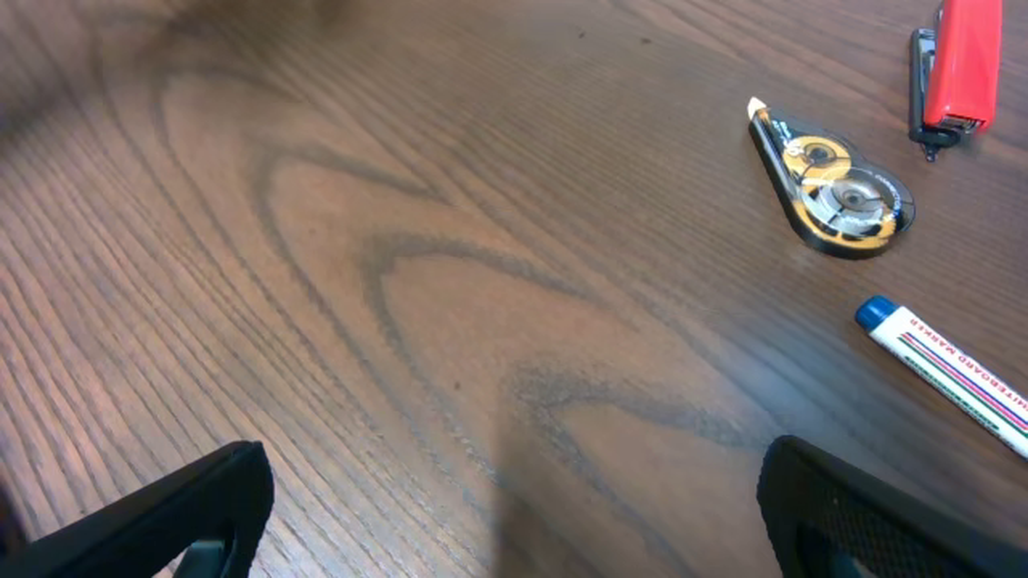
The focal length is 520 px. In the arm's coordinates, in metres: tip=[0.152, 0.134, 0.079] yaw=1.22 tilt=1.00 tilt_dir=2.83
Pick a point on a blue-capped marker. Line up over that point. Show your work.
Blue-capped marker: at (975, 390)
Going straight down, the gripper lands at: (524, 542)
Gap right in the picture ~ 0.156 m
Gap up in the picture ~ 0.046 m
Picture right, in the arm's axes = (cos(yaw), sin(yaw)) = (cos(1.22), sin(1.22)) = (0.344, 0.939)
Picture up, in the arm's axes = (-sin(yaw), cos(yaw)) = (-0.939, 0.344)
Move = gap right * picture right + gap up * picture up = 0.156 * (0.344, 0.939) + 0.046 * (-0.939, 0.344) = (0.010, 0.162) m
Target = tip + move = (0.152, 0.134) + (0.010, 0.162) = (0.162, 0.296) m
Distance to move = sqrt(0.010**2 + 0.162**2) = 0.162 m
Lined up before the move (within 0.02 m)? 0.162 >= 0.02, so no
